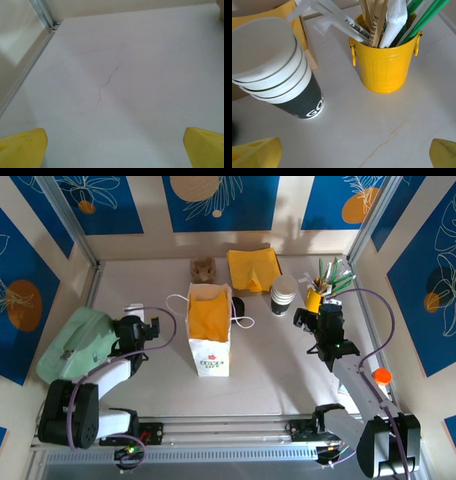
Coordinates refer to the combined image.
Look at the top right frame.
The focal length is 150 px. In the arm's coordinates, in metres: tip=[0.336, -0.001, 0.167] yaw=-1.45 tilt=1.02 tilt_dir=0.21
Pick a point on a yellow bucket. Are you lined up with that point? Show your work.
Yellow bucket: pixel (385, 65)
Going straight down, the gripper lands at: (370, 166)
Offset right in the image ≈ 0.032 m
Offset up in the image ≈ 0.123 m
Image right, in the arm's axes = (cos(yaw), sin(yaw)) = (cos(-1.45), sin(-1.45)) = (0.121, -0.993)
Image up, in the arm's axes = (-sin(yaw), cos(yaw)) = (0.993, 0.121)
Move = offset right × image right + offset up × image up = 0.032 × (0.121, -0.993) + 0.123 × (0.993, 0.121) = (0.126, -0.017) m
Target = tip + move = (0.336, -0.001) + (0.126, -0.017) = (0.462, -0.018) m
Distance to move = √(0.126² + (-0.017)²) = 0.127 m
Lined up (within 0.02 m)? 0.127 ≥ 0.02, so no
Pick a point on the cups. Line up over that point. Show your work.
Cups: pixel (278, 72)
Going straight down, the gripper lands at: (370, 166)
Offset right in the image ≈ -0.083 m
Offset up in the image ≈ 0.077 m
Image right, in the arm's axes = (cos(yaw), sin(yaw)) = (cos(-1.45), sin(-1.45)) = (0.121, -0.993)
Image up, in the arm's axes = (-sin(yaw), cos(yaw)) = (0.993, 0.121)
Move = offset right × image right + offset up × image up = -0.083 × (0.121, -0.993) + 0.077 × (0.993, 0.121) = (0.066, 0.092) m
Target = tip + move = (0.336, -0.001) + (0.066, 0.092) = (0.402, 0.091) m
Distance to move = √(0.066² + 0.092²) = 0.113 m
Lined up already (within 0.02 m)? 0.113 ≥ 0.02, so no
